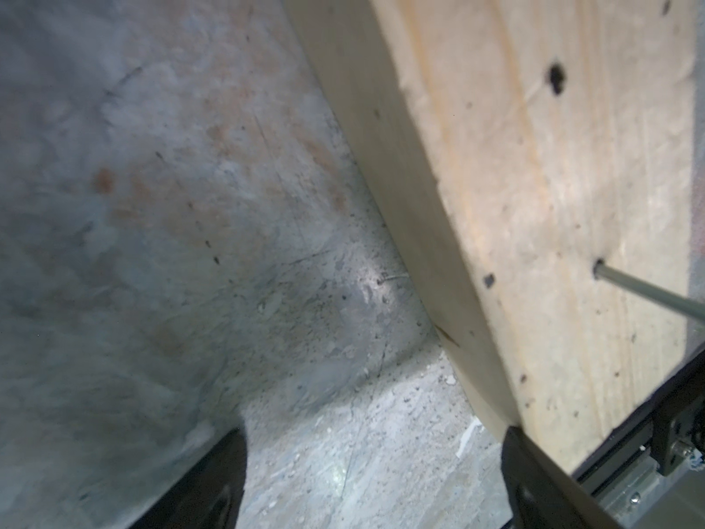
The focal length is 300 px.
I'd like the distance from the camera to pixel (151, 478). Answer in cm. 9.2 cm.
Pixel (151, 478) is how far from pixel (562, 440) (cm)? 12.9 cm.
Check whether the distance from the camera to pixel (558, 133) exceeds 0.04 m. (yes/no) Yes.
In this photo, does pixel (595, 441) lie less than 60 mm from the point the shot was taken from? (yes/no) No.
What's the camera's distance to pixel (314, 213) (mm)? 88 mm.
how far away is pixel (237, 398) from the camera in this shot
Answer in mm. 94 mm.
